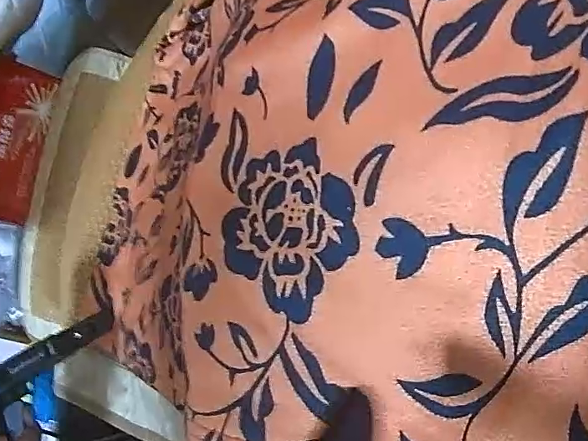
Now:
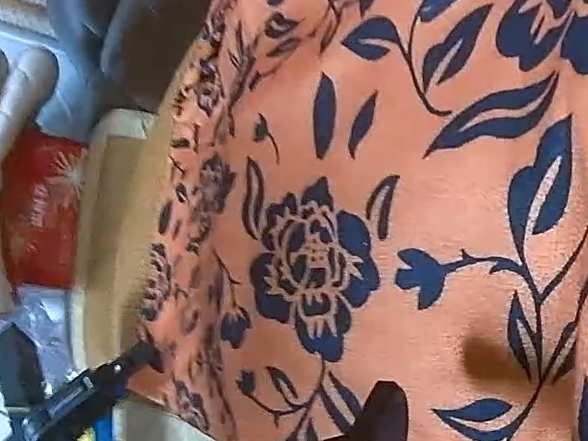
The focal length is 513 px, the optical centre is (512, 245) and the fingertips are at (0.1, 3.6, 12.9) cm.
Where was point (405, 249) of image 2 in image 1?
[390, 218]
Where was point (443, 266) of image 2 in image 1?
[428, 239]
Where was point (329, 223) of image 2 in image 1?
[313, 184]
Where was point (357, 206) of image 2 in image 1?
[345, 170]
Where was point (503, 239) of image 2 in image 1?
[493, 219]
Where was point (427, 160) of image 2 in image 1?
[426, 133]
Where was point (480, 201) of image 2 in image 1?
[475, 179]
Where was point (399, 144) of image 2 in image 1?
[397, 114]
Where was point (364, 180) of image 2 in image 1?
[356, 145]
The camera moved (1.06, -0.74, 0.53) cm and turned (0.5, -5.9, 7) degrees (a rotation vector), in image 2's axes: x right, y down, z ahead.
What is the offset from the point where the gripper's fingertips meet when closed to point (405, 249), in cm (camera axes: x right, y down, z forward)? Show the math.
Same point in image 1: (390, 218)
Lens distortion: small
Without the rotation = (390, 218) rotated by (-0.5, 5.9, -7) degrees = (443, 235)
Parallax in x = 443 − 405 = 38 px
Pixels from centre = 443 − 512 = -69 px
Depth = (focal length × move right − pixels from centre × move ahead) / parallax = (513 × 1.06 − (-69) × 0.53) / 38 = (543.78 − (-36.57)) / 38 = 580.35 / 38 = 15.3 cm
Right of the camera = (x − centre x) × depth / focal length = (405 − 512) × 15.3 / 513 = -3.2 cm
Down from the camera = (y − centre y) × depth / focal length = (249 − 245) × 15.3 / 513 = 0.1 cm
From the fingertips = (right, down, depth) − fingertips = (-3.2, 0.1, 15.3) − (0.1, 3.6, 12.9) = (-3.3, -3.5, 2.4) cm
Between the fingers? no
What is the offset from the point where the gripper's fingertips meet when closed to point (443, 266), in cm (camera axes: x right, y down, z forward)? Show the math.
Same point in image 1: (428, 239)
Lens distortion: small
Without the rotation = (428, 239) rotated by (-0.5, 5.9, -7) degrees = (482, 250)
Parallax in x = 482 − 443 = 39 px
Pixels from centre = 482 − 512 = -30 px
Depth = (focal length × move right − pixels from centre × move ahead) / parallax = (513 × 1.06 − (-30) × 0.53) / 39 = (543.78 − (-15.9)) / 39 = 559.68 / 39 = 14.4 cm
Right of the camera = (x − centre x) × depth / focal length = (443 − 512) × 14.4 / 513 = -1.9 cm
Down from the camera = (y − centre y) × depth / focal length = (266 − 245) × 14.4 / 513 = 0.6 cm
From the fingertips = (right, down, depth) − fingertips = (-1.9, 0.6, 14.4) − (0.1, 3.6, 12.9) = (-2.0, -3.0, 1.5) cm
Between the fingers? no
